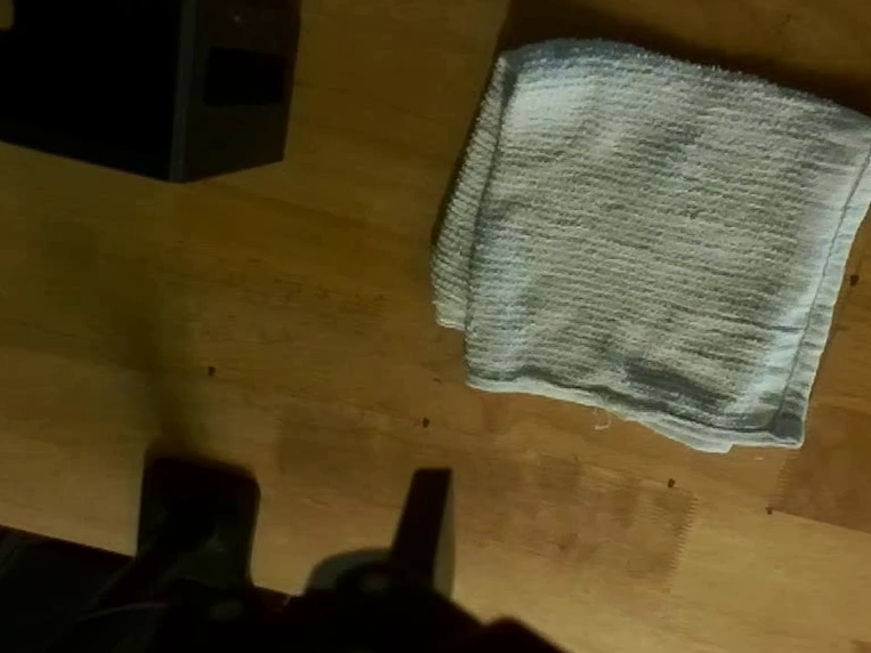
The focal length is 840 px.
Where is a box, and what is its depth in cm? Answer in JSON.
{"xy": [50, 80], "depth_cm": 39.4}
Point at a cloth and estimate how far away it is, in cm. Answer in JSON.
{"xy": [663, 246], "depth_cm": 47.2}
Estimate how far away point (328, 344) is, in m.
0.519
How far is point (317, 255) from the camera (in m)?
0.502
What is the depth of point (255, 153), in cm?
43.5
